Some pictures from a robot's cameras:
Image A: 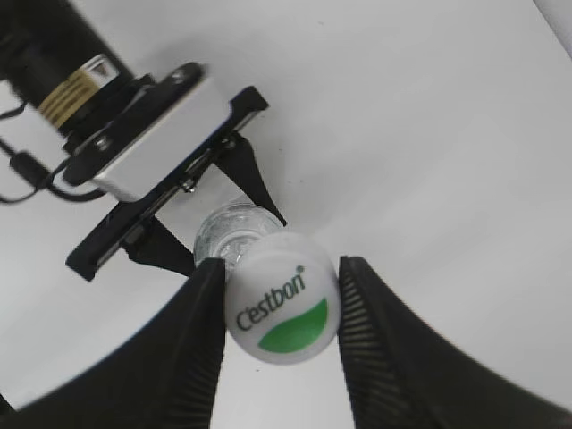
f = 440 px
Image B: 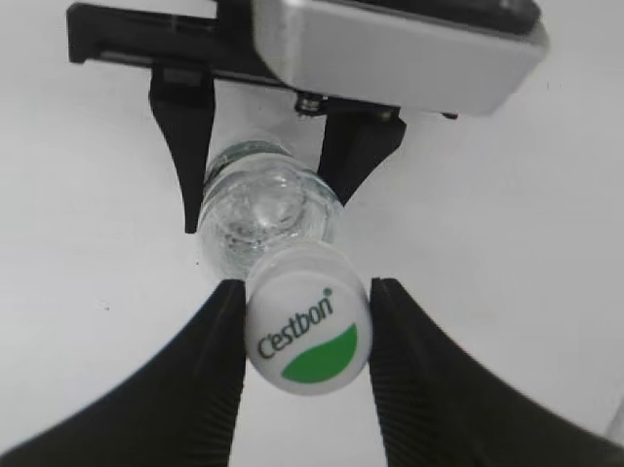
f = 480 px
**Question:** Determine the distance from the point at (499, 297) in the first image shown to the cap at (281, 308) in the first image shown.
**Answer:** 13.4 inches

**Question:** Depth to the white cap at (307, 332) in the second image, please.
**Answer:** 4.1 inches

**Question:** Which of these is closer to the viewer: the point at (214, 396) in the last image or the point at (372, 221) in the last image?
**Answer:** the point at (214, 396) in the last image

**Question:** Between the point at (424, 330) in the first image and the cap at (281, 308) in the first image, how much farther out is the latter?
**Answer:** 0.9 inches

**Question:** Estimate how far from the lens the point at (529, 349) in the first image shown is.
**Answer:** 15.2 inches

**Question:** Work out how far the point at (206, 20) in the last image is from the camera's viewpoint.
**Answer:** 6.9 inches

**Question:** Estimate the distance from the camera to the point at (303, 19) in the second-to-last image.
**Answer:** 14.7 inches

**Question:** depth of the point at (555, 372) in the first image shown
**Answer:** 15.2 inches

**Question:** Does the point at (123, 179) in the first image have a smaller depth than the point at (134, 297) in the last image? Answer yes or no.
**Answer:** yes

